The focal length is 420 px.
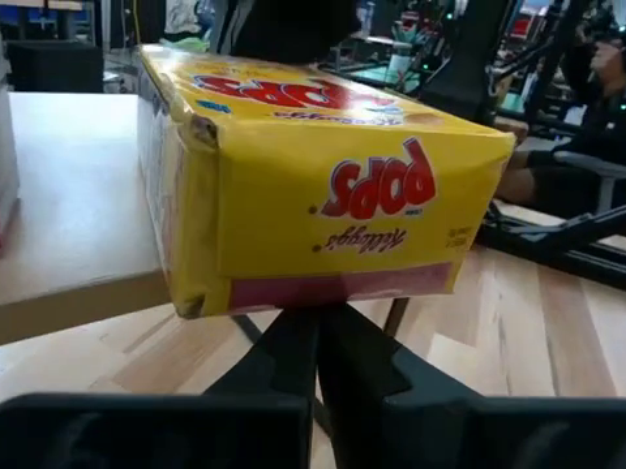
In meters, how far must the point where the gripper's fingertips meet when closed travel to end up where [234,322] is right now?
0.217

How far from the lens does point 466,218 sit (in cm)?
9.6

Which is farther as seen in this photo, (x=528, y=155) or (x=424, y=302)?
(x=528, y=155)

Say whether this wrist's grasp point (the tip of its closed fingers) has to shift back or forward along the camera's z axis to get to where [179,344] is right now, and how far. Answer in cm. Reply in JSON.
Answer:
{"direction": "forward", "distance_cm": 17.2}

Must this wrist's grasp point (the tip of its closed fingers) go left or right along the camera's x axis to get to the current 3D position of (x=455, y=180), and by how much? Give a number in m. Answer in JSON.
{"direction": "right", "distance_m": 0.028}

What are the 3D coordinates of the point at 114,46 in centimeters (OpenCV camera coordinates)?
(-179.9, -170.5, 368.0)

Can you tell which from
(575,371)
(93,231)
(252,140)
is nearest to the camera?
(252,140)

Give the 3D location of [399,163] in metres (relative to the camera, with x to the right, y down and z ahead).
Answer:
(0.017, -0.014, 0.084)

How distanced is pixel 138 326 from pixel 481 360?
0.257m

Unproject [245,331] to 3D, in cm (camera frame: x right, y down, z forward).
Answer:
(-5.0, 7.1, 30.7)

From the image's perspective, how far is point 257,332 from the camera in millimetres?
307

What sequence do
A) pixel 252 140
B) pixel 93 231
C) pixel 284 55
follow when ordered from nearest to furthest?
pixel 252 140
pixel 93 231
pixel 284 55

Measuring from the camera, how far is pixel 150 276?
105 mm

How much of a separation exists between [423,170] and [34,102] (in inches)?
8.67

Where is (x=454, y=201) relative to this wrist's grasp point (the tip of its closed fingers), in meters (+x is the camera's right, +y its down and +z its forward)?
(0.029, -0.027, -0.017)

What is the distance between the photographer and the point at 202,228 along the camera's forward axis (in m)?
0.076

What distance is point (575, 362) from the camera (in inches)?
13.81

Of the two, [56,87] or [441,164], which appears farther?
[56,87]

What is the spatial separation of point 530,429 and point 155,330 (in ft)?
0.943

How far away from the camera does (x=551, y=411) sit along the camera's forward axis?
37 mm

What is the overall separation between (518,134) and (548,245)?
1.034m

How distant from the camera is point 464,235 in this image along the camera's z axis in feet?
0.323

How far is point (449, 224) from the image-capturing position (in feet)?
0.312

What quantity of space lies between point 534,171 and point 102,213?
1863 mm

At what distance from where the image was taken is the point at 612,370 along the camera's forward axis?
1.154ft

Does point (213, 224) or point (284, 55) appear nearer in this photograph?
point (213, 224)

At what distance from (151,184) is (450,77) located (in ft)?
1.376
